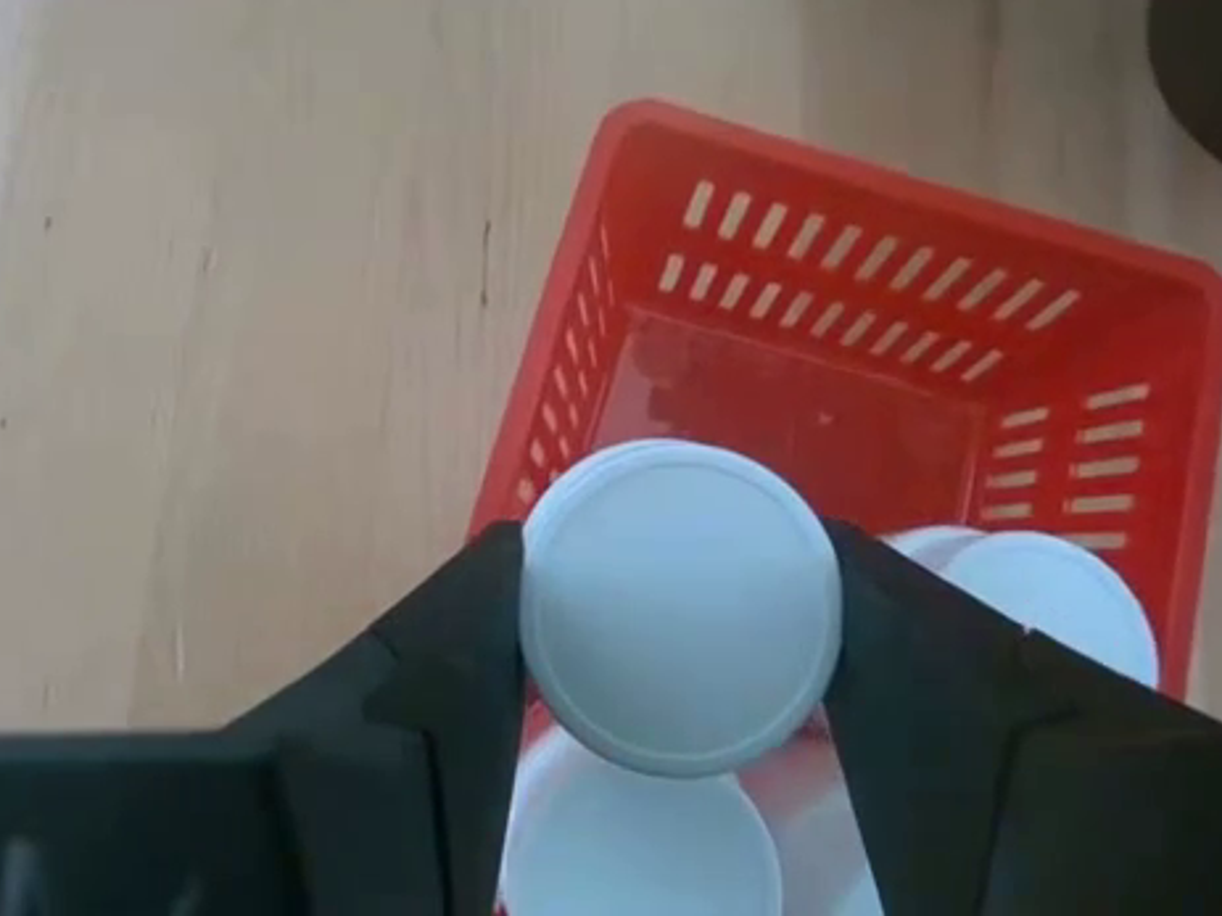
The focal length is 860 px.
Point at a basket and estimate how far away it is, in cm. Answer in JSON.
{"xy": [814, 312], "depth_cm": 18.2}
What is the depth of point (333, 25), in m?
0.21
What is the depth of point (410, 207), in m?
0.20
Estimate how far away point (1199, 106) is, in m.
0.21
